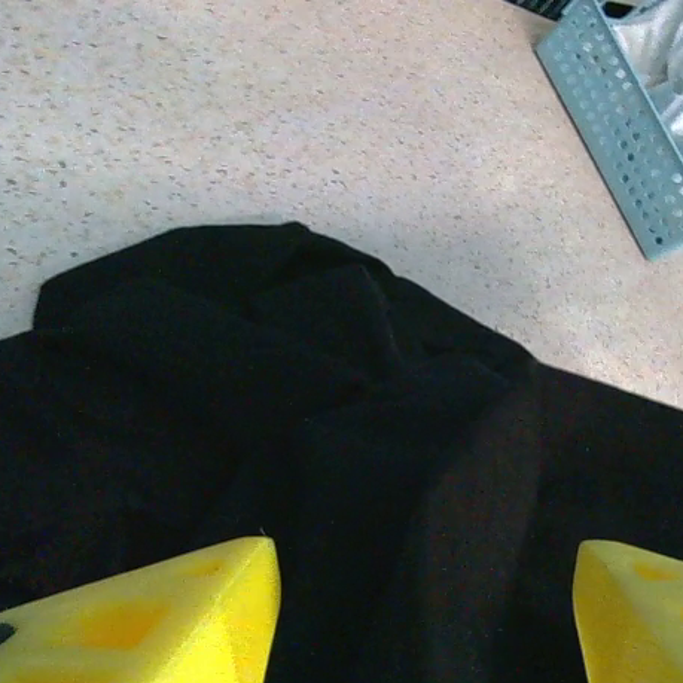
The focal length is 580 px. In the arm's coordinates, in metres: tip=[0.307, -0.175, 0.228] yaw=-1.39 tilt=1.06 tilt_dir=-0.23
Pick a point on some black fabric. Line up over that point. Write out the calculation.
Black fabric: at (212, 386)
Going straight down, the gripper lands at: (141, 610)
Offset right in the picture: about -0.002 m
Offset up in the picture: about 0.086 m
Picture right, in the arm's axes = (cos(yaw), sin(yaw)) = (cos(-1.39), sin(-1.39)) = (0.180, -0.984)
Picture up, in the arm's axes = (-sin(yaw), cos(yaw)) = (0.984, 0.180)
Move = offset right * picture right + offset up * picture up = -0.002 * (0.180, -0.984) + 0.086 * (0.984, 0.180) = (0.084, 0.017) m
Target = tip + move = (0.307, -0.175) + (0.084, 0.017) = (0.391, -0.158) m
Distance to move = sqrt(0.084^2 + 0.017^2) = 0.086 m
Already lined up (within 0.02 m)? 0.086 >= 0.02, so no
